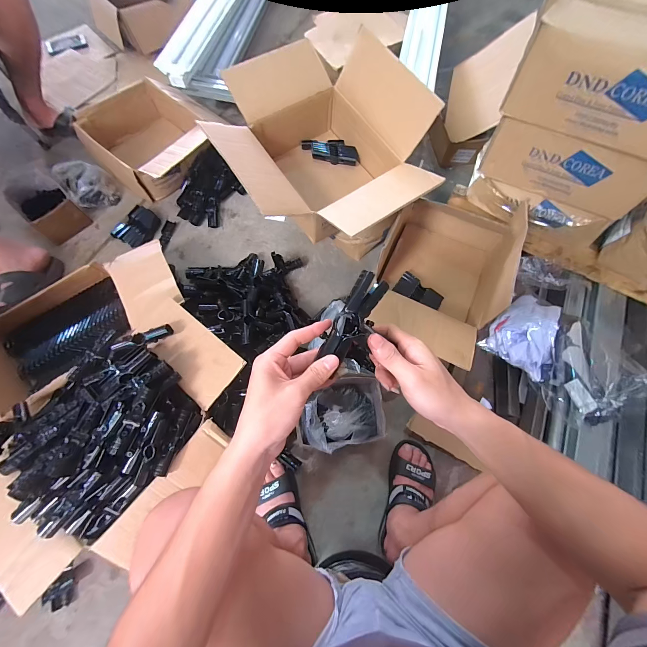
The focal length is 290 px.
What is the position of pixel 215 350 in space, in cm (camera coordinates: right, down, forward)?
(-24.5, 6.0, 66.2)

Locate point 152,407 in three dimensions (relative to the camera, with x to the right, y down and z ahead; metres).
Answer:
(-0.337, 0.166, 0.571)

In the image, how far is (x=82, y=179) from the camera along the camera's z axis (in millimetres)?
929

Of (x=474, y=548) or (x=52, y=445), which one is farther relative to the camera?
(x=52, y=445)

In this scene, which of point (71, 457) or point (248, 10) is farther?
point (248, 10)

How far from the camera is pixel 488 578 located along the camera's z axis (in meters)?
0.374

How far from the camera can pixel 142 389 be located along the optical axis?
0.571 meters

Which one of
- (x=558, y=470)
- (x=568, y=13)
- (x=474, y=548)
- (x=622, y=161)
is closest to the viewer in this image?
(x=558, y=470)

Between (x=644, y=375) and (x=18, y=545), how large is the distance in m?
1.303

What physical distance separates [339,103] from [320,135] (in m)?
0.121

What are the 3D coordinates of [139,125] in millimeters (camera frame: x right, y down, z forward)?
(-677, -732, 1070)

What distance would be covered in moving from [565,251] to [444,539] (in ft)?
2.529

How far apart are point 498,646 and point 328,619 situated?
0.220 metres

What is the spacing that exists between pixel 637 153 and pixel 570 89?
16.3 cm

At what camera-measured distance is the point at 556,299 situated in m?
0.809

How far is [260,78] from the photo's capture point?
72.7 cm

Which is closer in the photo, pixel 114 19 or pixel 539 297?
pixel 539 297

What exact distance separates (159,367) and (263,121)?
65.5cm

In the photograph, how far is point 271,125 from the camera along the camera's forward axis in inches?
30.20

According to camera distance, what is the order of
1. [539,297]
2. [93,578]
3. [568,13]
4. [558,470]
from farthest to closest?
1. [539,297]
2. [93,578]
3. [568,13]
4. [558,470]

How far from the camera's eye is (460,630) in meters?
0.381

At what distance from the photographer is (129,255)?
2.615 feet

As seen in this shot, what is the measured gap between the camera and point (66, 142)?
108.5 cm
